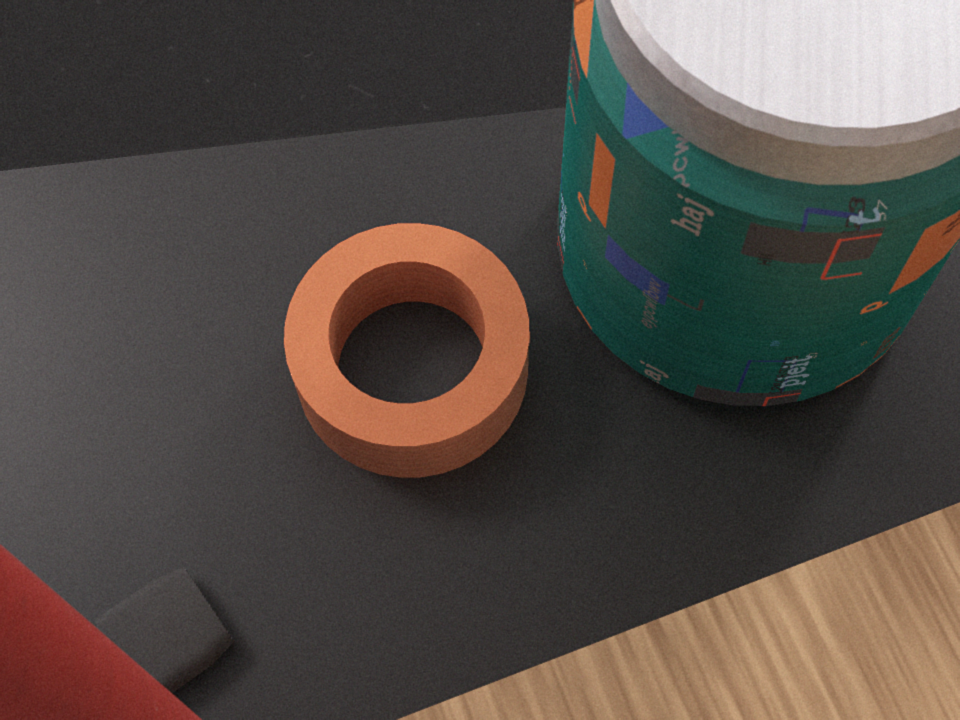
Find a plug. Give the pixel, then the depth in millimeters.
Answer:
(167, 629), 276 millimeters

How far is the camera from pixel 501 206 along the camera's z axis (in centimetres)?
32.2

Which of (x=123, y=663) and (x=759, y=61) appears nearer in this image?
(x=123, y=663)

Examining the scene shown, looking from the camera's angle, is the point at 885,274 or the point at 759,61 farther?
the point at 885,274

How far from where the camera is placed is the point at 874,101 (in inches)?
8.26

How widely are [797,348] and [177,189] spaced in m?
0.146

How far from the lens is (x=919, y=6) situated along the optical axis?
21.7cm

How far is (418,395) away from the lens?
303 mm

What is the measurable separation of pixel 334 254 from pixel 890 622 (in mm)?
133

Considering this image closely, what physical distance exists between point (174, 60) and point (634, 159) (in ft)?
3.062

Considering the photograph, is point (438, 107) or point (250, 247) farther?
point (438, 107)

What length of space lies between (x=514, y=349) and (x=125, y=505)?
0.286 feet

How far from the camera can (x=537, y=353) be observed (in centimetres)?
30.7

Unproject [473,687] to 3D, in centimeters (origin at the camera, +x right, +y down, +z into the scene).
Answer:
(-0.1, 6.4, 27.8)

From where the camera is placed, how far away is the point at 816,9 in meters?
0.217

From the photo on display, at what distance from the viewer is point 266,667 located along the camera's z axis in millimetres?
280

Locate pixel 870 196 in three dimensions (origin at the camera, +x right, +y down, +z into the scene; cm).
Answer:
(6.1, -2.6, 22.3)

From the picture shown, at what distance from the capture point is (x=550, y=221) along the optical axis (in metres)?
0.320
